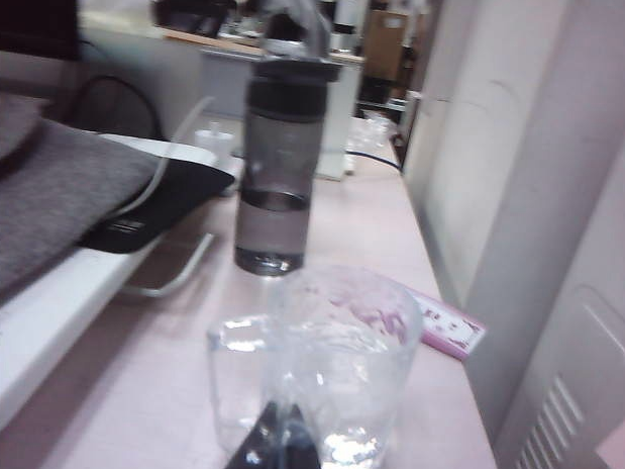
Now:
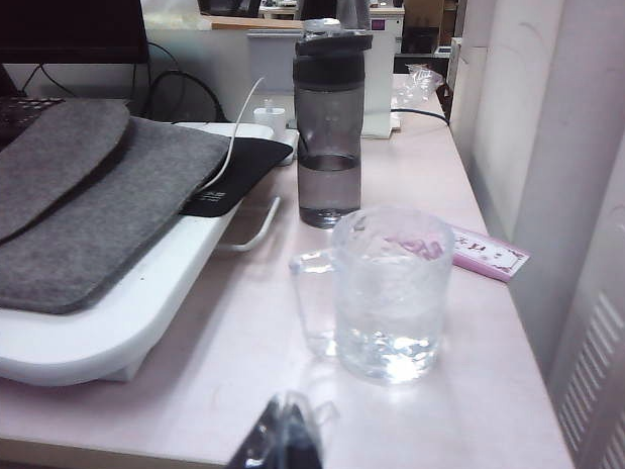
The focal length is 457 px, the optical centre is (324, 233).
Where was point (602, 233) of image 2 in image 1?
[563, 313]
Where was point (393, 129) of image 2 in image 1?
[346, 172]
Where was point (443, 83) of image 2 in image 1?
[397, 133]
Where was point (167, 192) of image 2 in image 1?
[64, 215]
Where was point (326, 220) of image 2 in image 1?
[264, 266]
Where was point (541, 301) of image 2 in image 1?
[490, 378]
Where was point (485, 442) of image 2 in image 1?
out of view
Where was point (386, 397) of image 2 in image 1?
out of view
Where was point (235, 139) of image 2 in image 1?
[168, 161]
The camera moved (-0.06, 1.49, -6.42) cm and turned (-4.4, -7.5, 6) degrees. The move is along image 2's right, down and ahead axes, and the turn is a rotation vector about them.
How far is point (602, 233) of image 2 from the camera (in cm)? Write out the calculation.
In image 1: (563, 313)
Lens distortion: small
With the camera's turn undone = (563, 313) rotated by (4.4, 7.5, -6) degrees = (649, 252)
Shift in x = 649 - 602 = 47 px
Pixels from centre = 649 - 324 = 325 px
Depth = (focal length * move right - pixels from centre * move ahead) / shift = (457 * (-0.06) - 325 * (-6.42)) / 47 = (-27.42 - (-2086.5)) / 47 = 2059.08 / 47 = 43.8 cm
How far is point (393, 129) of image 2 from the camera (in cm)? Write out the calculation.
In image 1: (346, 172)
Lens distortion: small
With the camera's turn undone = (346, 172) rotated by (4.4, 7.5, -6) degrees = (399, 129)
Shift in x = 399 - 393 = 6 px, too small to triangulate
Estimated depth ≈ 80.6 cm
